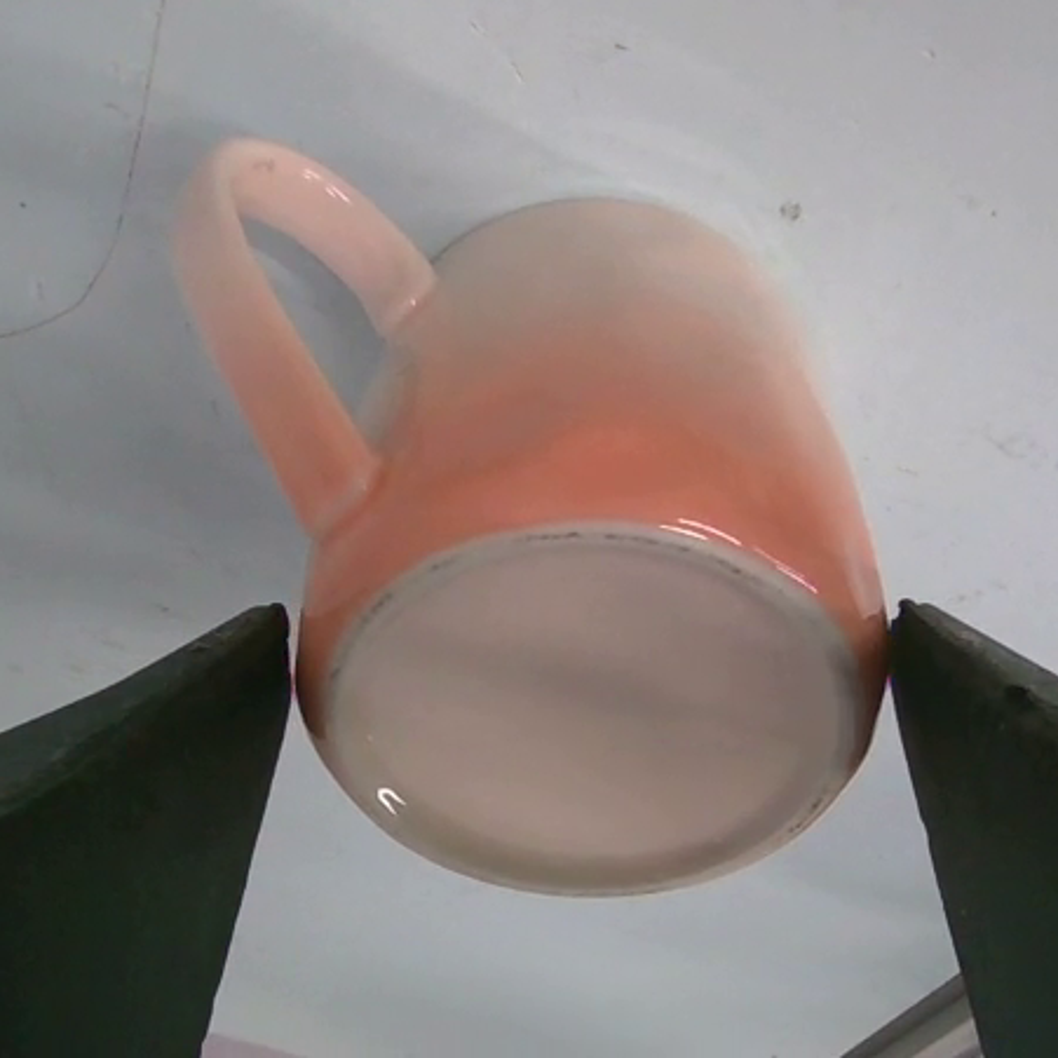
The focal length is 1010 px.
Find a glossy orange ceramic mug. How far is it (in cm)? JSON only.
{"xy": [592, 622], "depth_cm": 11.8}
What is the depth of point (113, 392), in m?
0.207
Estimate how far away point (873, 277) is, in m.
0.191
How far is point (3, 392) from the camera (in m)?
0.207
